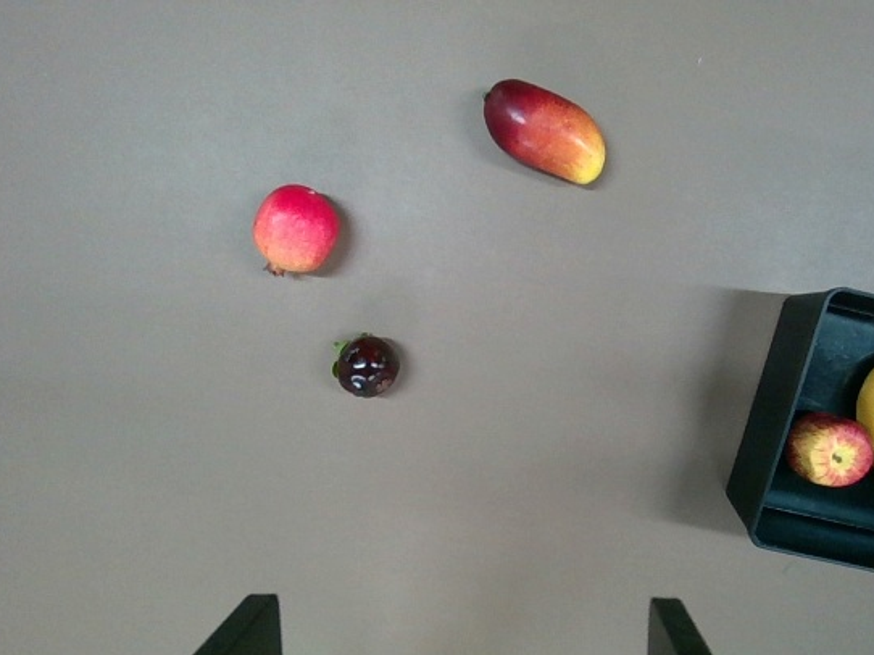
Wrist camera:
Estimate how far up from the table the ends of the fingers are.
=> The drop is 49.0 cm.
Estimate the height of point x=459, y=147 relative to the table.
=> Its height is 0.0 cm.
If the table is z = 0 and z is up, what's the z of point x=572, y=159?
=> It's 4.7 cm up.
